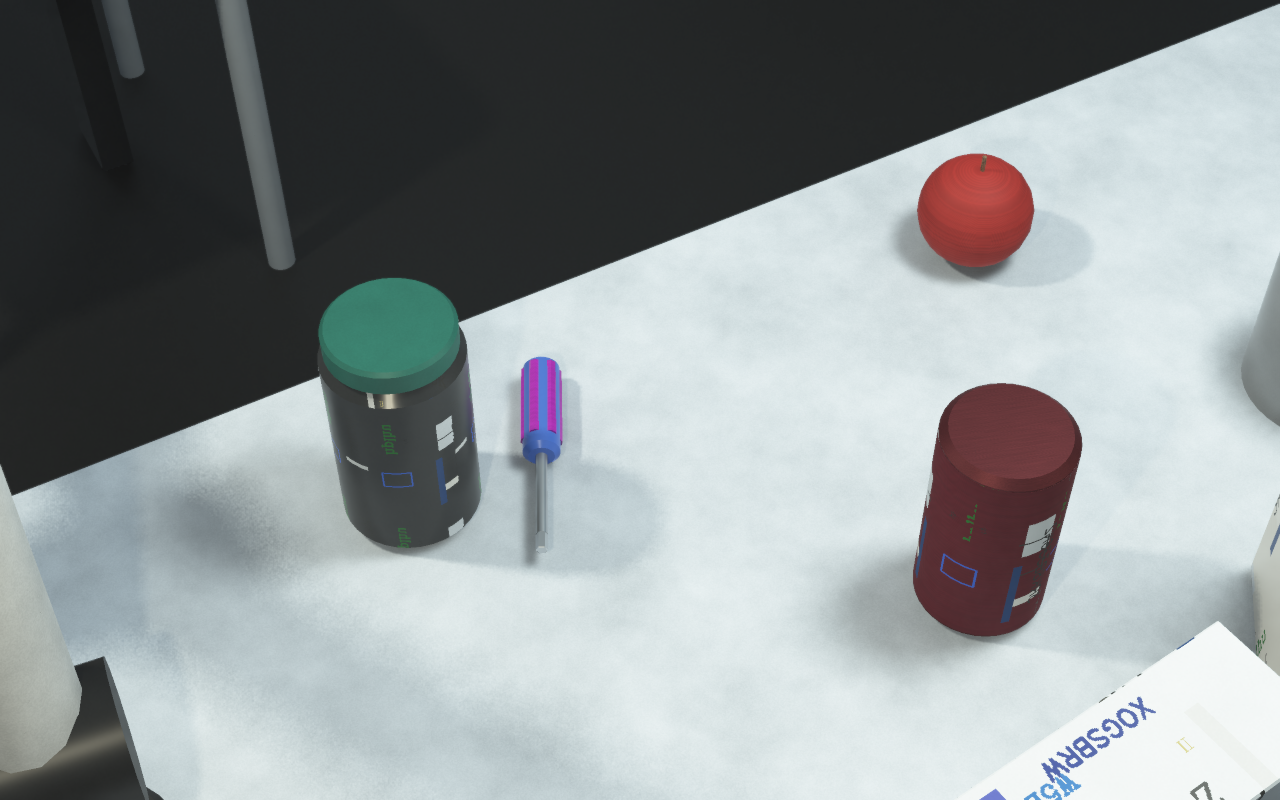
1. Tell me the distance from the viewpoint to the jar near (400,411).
90.5 cm
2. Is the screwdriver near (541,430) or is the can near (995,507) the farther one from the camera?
the screwdriver
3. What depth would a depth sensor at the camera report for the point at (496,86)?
220.0 cm
